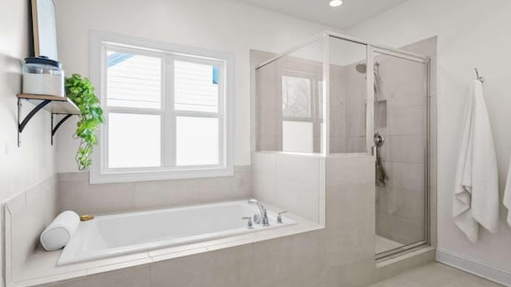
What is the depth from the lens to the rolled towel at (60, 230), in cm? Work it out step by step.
Edges: (77, 213), (43, 248)
Real size across the view ≈ 29.9 cm
Apparent size = sqrt((77 - 43)^2 + (248 - 213)^2) = 49 px
Focal length ≈ 270 px
Distance = focal length * real size / apparent size = 270 * 29.9 / 49 = 164.8 cm
